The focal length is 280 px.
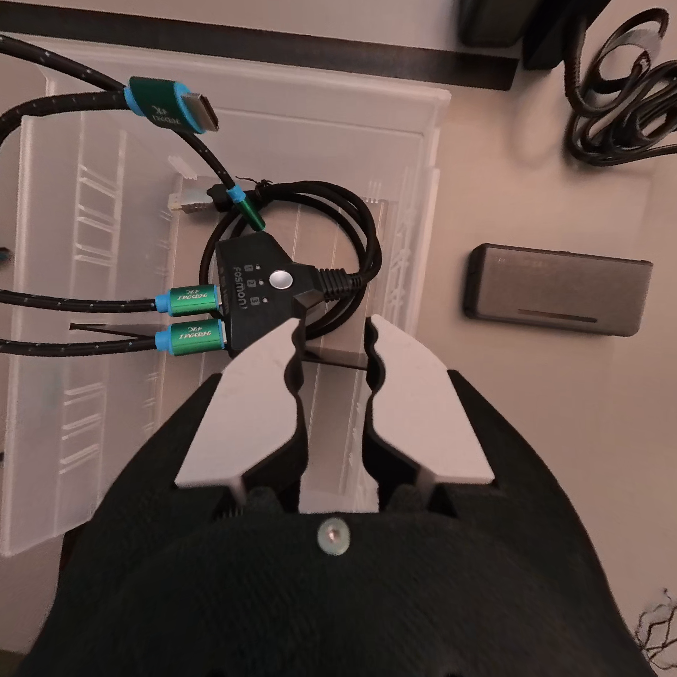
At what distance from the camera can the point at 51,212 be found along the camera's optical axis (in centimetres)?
15.8

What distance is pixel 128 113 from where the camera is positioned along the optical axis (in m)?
0.180

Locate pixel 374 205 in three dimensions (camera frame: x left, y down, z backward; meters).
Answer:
(-0.031, -0.111, -0.238)

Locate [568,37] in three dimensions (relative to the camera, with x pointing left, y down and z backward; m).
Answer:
(-0.154, -0.202, -0.190)

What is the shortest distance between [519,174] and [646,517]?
0.326m

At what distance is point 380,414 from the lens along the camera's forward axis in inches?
3.11

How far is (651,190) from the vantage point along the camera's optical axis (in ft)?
0.762

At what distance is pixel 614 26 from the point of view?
0.222m

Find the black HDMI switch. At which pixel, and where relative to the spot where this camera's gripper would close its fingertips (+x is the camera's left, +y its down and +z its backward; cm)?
[264,289], offset (4.4, -2.2, -2.7)

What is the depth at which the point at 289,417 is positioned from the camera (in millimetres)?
78

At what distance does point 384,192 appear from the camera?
8.81 inches

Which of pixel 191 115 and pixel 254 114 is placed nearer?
pixel 191 115

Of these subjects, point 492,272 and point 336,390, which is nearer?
point 492,272

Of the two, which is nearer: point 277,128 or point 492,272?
point 277,128

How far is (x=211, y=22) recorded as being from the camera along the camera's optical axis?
0.233m

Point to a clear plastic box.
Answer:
(110, 256)

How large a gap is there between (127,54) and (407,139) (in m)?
0.153

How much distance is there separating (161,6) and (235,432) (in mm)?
358

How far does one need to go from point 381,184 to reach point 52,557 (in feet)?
1.489
